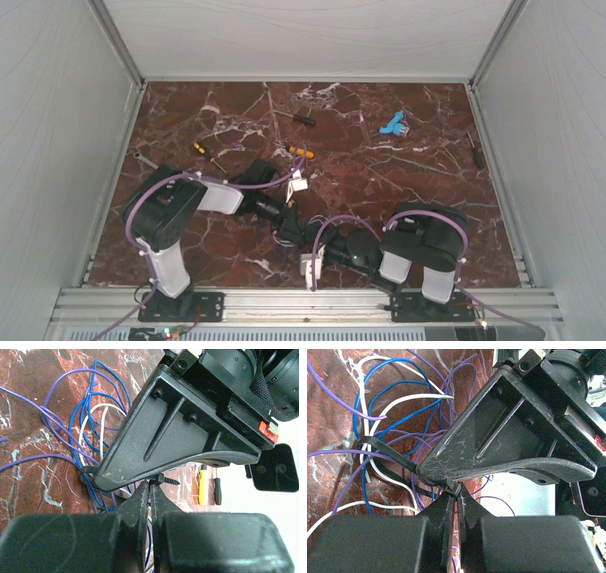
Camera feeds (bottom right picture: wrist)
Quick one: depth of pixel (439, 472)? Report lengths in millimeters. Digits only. 106
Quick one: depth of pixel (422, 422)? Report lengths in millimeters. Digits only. 165
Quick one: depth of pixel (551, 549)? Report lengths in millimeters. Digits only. 30
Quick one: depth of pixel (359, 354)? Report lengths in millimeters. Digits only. 120
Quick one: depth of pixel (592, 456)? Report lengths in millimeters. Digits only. 126
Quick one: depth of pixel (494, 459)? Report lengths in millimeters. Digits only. 120
